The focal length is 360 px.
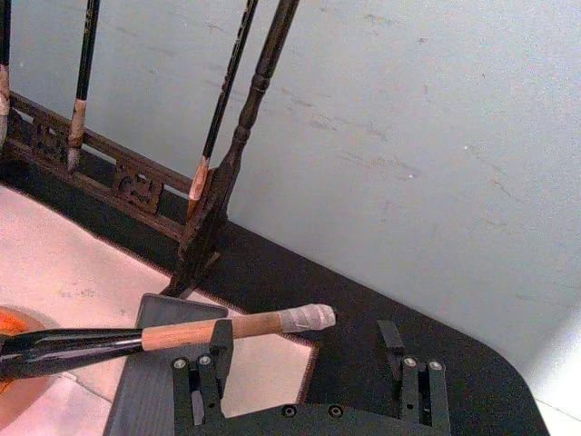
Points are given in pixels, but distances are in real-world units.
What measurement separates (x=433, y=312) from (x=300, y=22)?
0.385 meters

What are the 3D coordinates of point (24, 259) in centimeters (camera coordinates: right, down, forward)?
(-22.8, 3.5, 30.5)

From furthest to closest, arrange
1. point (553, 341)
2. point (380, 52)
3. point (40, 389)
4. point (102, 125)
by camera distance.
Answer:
point (102, 125), point (553, 341), point (380, 52), point (40, 389)

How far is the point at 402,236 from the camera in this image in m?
0.439

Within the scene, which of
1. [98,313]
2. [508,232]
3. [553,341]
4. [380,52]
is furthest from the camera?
[553,341]

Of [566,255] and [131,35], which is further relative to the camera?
[131,35]

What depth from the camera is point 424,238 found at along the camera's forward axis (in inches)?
17.01

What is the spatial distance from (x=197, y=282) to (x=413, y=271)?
268 millimetres

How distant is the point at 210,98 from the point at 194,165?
0.092m

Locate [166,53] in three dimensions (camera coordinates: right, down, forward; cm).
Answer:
(-15.0, -20.4, 43.8)

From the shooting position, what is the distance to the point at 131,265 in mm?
341

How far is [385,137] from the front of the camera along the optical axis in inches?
15.90

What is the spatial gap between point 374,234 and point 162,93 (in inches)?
12.85

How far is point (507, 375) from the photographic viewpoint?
404 millimetres

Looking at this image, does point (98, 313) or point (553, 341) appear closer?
point (98, 313)

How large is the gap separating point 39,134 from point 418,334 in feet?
1.466

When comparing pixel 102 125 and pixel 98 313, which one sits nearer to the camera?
pixel 98 313

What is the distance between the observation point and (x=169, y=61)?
1.447ft

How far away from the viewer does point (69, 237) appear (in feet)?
1.125

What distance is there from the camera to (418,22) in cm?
35.5

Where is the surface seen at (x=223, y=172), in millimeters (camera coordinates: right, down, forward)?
(-51, -37, 285)

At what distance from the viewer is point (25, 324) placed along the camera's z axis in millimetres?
254

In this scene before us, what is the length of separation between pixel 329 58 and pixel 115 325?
336 mm
